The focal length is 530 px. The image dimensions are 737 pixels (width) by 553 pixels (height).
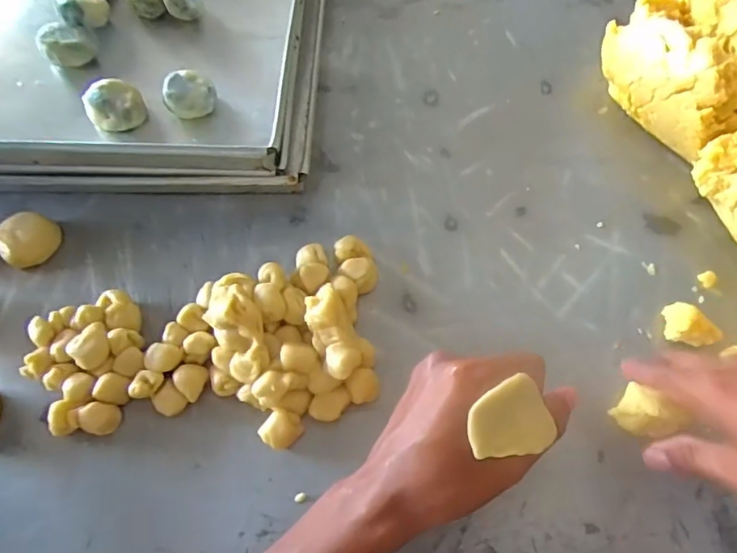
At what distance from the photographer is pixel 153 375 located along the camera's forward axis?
0.344 metres

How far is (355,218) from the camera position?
403mm

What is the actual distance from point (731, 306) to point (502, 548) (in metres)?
0.228

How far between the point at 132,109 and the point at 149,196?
6.7cm

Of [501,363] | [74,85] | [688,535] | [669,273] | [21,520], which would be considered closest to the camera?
[501,363]

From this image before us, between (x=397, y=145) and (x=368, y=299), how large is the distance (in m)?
0.131

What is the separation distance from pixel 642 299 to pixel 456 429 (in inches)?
7.44

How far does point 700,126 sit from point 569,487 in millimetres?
268

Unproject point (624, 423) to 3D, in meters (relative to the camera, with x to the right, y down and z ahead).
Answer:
(0.158, 0.091, 0.321)

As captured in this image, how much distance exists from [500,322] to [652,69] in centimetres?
22.3

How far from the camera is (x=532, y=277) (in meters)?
0.377

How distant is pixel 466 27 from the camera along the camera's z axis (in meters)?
0.478

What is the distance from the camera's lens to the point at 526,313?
365 mm

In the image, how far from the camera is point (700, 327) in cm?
33.0

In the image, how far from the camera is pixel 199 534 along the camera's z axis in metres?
0.317

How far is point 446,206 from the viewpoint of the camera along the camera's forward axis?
401 mm

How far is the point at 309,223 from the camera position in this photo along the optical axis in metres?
0.406

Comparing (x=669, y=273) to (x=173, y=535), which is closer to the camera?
(x=173, y=535)

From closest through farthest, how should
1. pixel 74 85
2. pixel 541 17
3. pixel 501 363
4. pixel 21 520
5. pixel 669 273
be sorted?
pixel 501 363, pixel 21 520, pixel 669 273, pixel 74 85, pixel 541 17

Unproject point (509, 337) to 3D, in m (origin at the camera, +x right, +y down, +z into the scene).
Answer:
(0.096, 0.042, 0.357)

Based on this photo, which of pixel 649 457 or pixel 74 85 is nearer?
pixel 649 457

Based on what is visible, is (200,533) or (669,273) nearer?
(200,533)

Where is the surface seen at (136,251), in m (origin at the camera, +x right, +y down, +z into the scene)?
(-0.173, -0.019, 0.401)
